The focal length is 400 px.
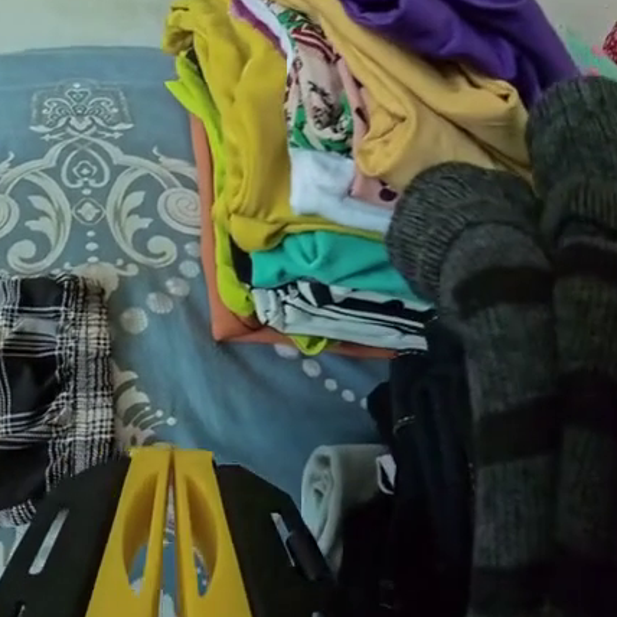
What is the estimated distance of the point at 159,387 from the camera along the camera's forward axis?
0.251 m

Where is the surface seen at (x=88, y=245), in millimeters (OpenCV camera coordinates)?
(-163, -59, 291)

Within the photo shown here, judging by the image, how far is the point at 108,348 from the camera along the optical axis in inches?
9.68

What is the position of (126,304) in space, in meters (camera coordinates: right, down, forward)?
(-0.127, -0.008, 0.275)

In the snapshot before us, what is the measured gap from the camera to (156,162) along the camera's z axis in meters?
0.372

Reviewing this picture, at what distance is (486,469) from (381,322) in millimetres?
205

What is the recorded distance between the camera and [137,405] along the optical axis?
238 mm

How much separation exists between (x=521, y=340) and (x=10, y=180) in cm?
38.9

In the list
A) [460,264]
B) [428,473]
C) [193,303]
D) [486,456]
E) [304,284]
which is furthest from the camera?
[193,303]

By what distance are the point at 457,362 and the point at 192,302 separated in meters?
0.201

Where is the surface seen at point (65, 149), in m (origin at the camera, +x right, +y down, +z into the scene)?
(-0.210, -0.170, 0.344)

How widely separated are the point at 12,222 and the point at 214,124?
18.0cm

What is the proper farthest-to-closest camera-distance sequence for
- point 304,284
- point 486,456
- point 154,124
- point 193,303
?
point 154,124, point 193,303, point 304,284, point 486,456

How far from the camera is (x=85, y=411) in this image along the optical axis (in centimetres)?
21.5

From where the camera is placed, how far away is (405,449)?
16.4 centimetres

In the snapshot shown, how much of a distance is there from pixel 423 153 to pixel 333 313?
0.443 feet

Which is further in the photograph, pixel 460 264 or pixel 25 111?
pixel 25 111

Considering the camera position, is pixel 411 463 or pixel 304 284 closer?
pixel 411 463

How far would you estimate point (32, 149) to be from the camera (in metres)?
0.331

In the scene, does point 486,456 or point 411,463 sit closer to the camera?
point 486,456

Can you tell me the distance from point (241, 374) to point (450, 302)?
0.209 m

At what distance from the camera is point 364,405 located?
1.030 ft

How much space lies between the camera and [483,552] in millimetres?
68
